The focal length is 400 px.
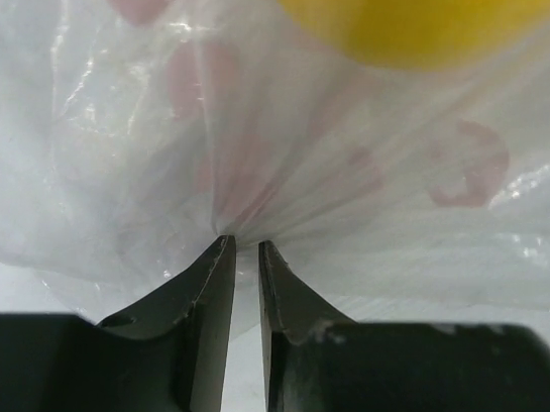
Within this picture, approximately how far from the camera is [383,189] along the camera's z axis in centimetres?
13.7

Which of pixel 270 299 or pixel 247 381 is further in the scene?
pixel 247 381

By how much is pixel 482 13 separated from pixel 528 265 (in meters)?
0.100

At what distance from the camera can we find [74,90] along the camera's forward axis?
0.402ft

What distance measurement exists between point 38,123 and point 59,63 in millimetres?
22

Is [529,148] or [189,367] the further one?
[529,148]

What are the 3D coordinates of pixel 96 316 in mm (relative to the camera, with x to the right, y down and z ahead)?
(-78, 48, 170)

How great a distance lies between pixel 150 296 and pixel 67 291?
0.304 feet

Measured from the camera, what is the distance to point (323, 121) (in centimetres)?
12.6

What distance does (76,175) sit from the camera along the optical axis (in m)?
0.133

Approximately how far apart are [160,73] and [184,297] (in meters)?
0.070

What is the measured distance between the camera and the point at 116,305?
0.548ft

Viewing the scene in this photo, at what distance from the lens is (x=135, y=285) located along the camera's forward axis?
0.160m

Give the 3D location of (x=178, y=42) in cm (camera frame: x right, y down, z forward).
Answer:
(-2.9, -4.8, 11.5)

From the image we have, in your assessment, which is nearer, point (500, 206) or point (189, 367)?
point (189, 367)

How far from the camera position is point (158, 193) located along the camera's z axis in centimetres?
13.7

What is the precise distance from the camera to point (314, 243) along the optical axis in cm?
15.0

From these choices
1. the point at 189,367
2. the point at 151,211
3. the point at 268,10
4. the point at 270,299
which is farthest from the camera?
the point at 151,211

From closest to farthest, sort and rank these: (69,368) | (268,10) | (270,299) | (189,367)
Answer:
(69,368) < (189,367) < (270,299) < (268,10)

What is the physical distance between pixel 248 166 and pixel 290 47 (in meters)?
0.039

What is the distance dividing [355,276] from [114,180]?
97 millimetres

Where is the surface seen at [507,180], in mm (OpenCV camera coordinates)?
(78, -9, 135)

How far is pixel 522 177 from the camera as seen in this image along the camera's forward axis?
0.135 meters
